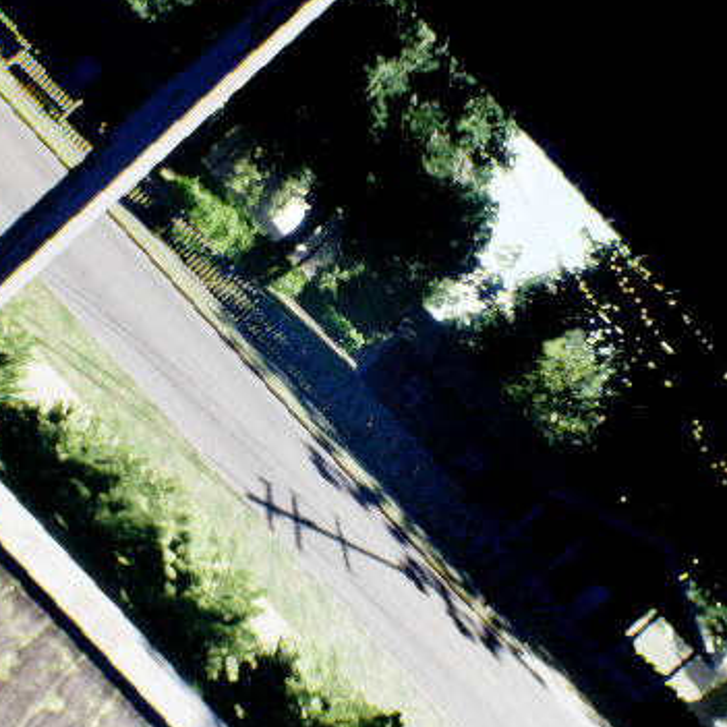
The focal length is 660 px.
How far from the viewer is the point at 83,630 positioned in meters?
3.46

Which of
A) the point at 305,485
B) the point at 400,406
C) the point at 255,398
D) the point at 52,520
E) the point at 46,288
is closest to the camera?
the point at 52,520

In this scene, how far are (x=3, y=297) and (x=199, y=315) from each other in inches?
604

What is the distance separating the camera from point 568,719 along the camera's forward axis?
18709 mm

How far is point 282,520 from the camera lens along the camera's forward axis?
11.2 m

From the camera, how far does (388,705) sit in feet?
28.7

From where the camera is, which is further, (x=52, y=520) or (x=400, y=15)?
(x=400, y=15)

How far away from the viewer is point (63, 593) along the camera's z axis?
3526 millimetres

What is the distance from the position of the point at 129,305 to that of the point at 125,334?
1.78m

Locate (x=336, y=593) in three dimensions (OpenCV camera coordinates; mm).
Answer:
(-423, 3626, 10710)

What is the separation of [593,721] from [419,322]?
21781mm

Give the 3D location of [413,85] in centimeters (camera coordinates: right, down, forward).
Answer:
(321, -1794, 4186)

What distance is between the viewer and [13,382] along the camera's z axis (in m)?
5.50

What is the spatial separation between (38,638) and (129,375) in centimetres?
698

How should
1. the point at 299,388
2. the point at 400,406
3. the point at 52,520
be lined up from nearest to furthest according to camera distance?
the point at 52,520
the point at 299,388
the point at 400,406

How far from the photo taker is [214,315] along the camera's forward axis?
19.7m

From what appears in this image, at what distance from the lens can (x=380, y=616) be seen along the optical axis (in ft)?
38.3

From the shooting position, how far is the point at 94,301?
11.5 meters

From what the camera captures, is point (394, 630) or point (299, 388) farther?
point (299, 388)

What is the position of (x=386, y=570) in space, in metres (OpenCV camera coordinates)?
(0.49, 4.39, 14.37)

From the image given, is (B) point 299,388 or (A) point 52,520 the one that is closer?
(A) point 52,520

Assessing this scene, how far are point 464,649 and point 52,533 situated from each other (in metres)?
11.7

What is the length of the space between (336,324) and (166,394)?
5392cm
